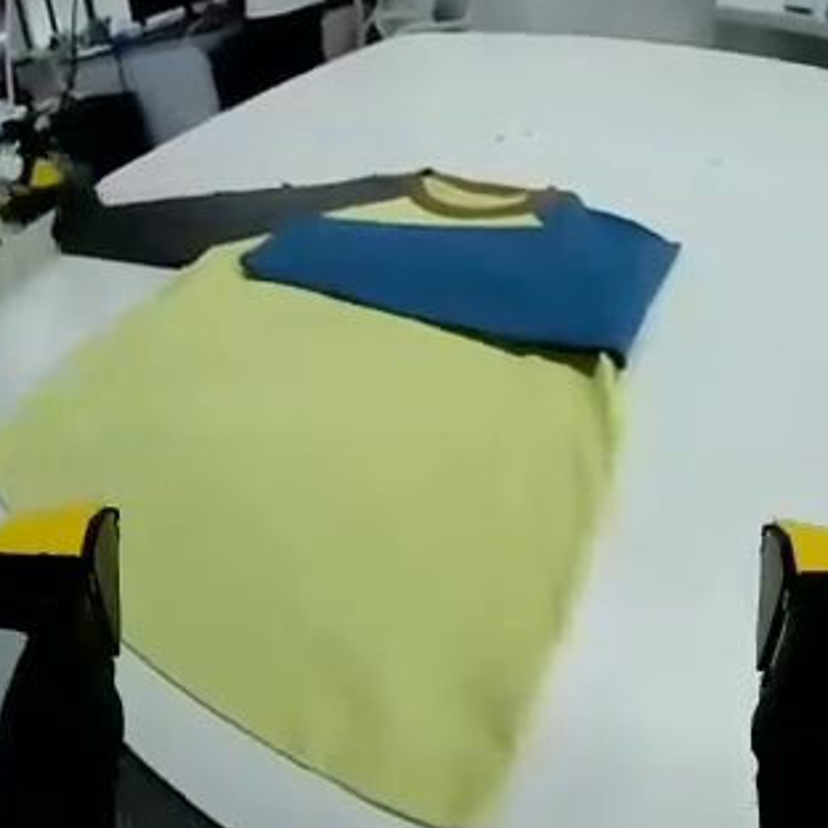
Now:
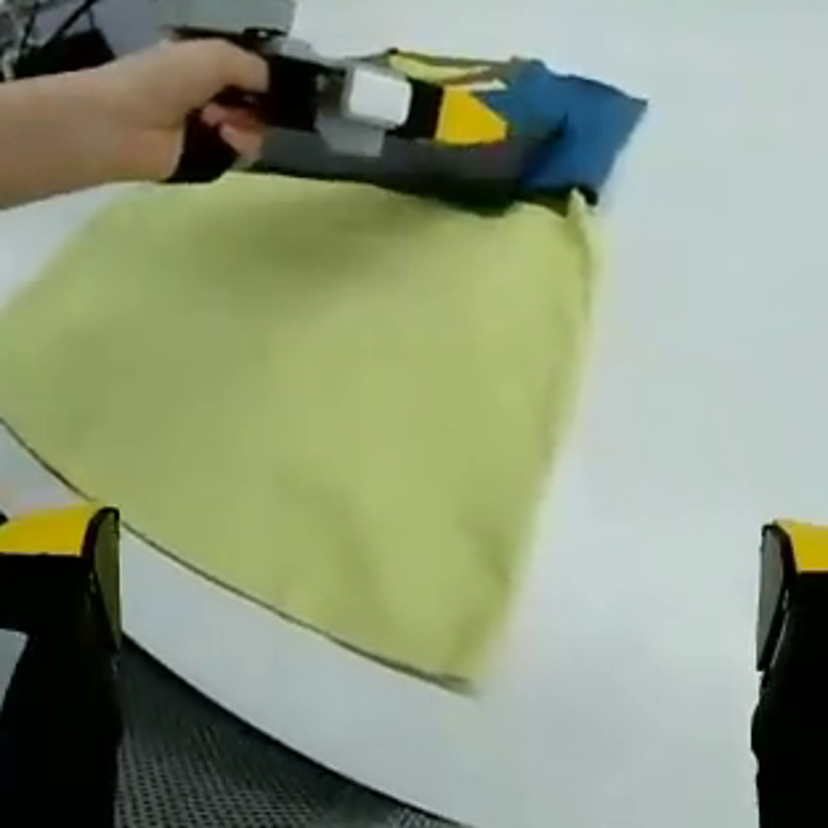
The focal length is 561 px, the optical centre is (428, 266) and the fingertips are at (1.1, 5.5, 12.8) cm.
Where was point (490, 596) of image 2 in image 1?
[494, 757]
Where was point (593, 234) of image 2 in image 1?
[617, 401]
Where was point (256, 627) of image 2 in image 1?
[263, 765]
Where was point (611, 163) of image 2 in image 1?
[641, 317]
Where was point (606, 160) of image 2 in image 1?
[636, 313]
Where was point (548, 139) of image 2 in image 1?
[579, 286]
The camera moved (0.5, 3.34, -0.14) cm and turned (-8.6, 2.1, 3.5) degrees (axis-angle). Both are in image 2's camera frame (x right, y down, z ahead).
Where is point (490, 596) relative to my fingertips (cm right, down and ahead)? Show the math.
Match in image 1: (494, 757)
Lens distortion: too large to triangulate
Depth by eye ~ 16.4 cm
Right of the camera ~ 2.0 cm
Down from the camera ~ 11.0 cm
From the fingertips = (right, down, depth) - fingertips = (2.0, 11.0, 16.4) - (1.1, 5.5, 12.8) = (0.9, 5.5, 3.6) cm
Is that point where the fingertips would close? no
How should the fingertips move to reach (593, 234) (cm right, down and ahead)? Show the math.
Match in image 1: (617, 401)
Lens distortion: too large to triangulate
Depth by eye ~ 27.9 cm
Right of the camera ~ 8.4 cm
Down from the camera ~ -1.6 cm
From the fingertips = (right, down, depth) - fingertips = (8.4, -1.6, 27.9) - (1.1, 5.5, 12.8) = (7.3, -7.1, 15.1) cm
Is that point where the fingertips would close? no
